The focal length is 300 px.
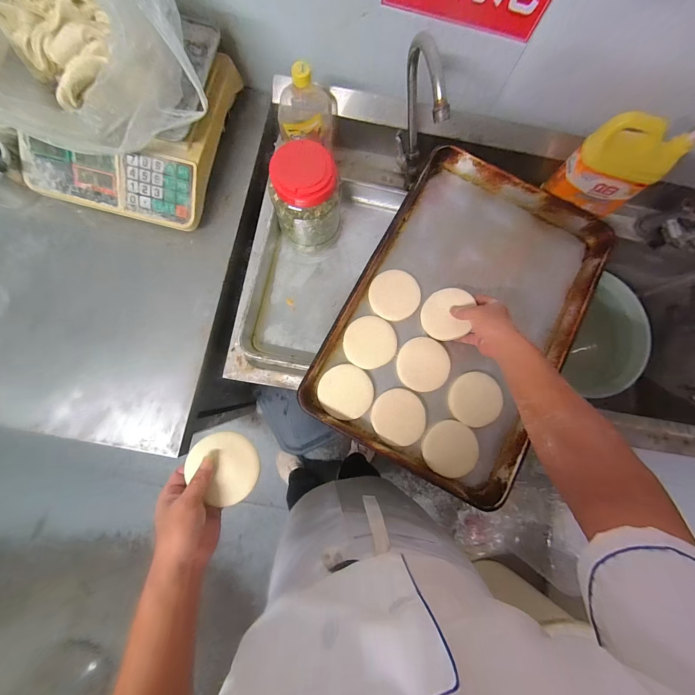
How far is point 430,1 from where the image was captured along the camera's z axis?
49.0 cm

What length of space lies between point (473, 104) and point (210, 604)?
1.886 meters

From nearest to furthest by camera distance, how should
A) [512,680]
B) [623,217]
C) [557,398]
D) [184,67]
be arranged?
[512,680]
[557,398]
[184,67]
[623,217]

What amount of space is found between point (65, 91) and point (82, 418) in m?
0.566

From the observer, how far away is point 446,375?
57.0cm

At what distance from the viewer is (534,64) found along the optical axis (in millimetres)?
547

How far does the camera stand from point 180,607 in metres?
0.340

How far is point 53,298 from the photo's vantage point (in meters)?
0.595

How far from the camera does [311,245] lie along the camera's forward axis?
64.7 cm

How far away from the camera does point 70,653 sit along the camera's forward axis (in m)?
1.313

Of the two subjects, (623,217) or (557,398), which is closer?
(557,398)

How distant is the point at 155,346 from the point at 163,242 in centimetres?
22.4

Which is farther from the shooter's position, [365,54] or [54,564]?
[54,564]

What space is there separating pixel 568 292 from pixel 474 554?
1.315 m

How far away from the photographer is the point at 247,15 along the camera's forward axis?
57.1 cm

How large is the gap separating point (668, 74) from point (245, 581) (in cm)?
193.6

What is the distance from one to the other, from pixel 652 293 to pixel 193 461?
1.265 metres

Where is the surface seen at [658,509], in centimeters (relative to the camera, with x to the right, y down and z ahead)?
(31.0, 16.2, 29.8)

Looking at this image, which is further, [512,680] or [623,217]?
[623,217]

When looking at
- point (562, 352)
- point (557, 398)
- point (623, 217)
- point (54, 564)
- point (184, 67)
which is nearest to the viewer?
point (557, 398)

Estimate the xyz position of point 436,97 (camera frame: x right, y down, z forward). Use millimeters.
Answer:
(127, -355, 425)

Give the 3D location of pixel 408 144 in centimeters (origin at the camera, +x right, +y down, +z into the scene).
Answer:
(12.8, -42.9, 63.1)

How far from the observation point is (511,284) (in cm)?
61.2
